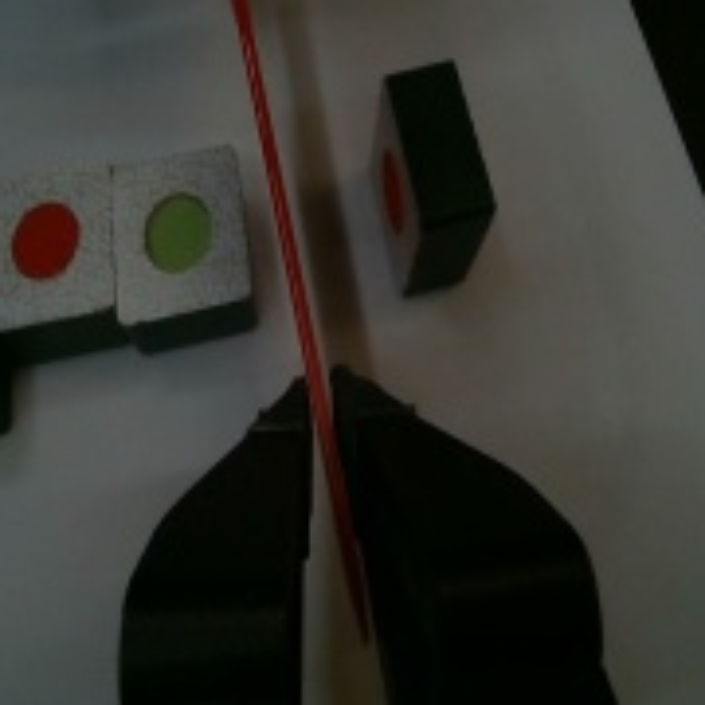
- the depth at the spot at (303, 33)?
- 180 mm
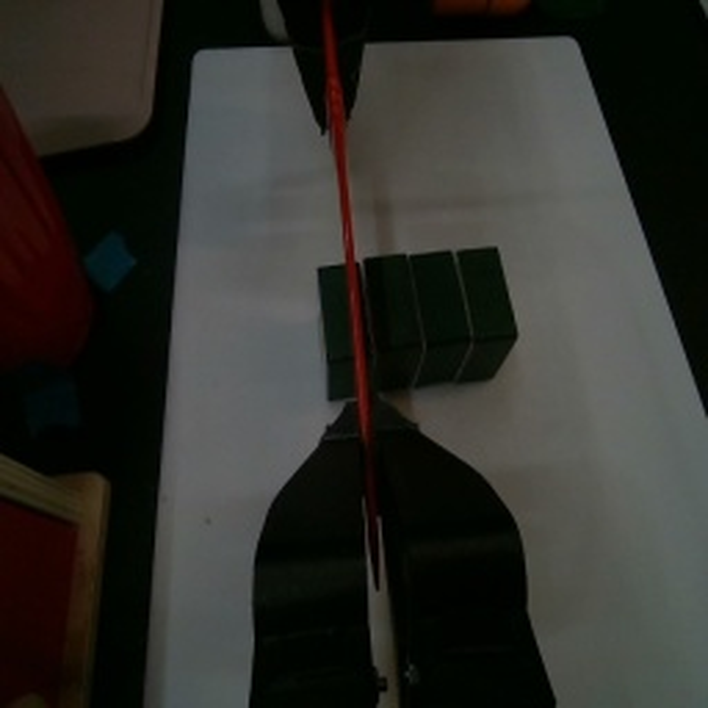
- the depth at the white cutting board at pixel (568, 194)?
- 229 mm
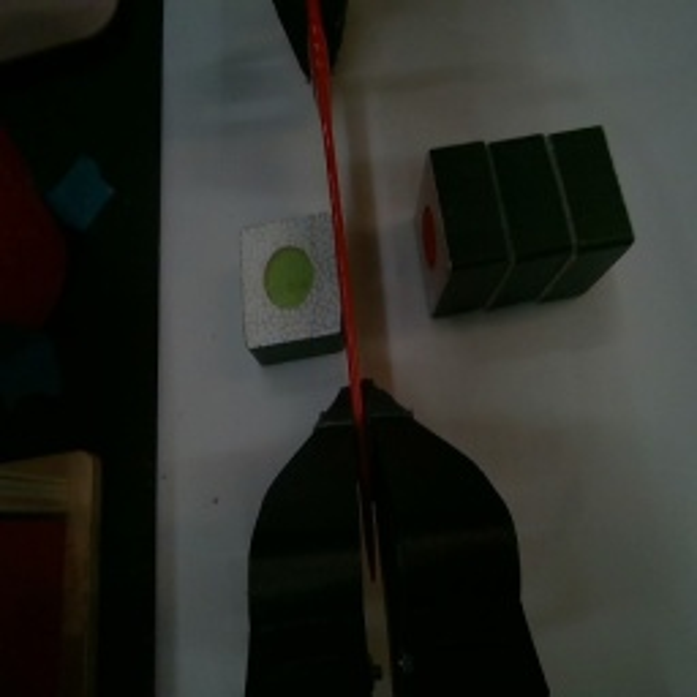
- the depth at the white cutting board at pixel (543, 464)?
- 148 mm
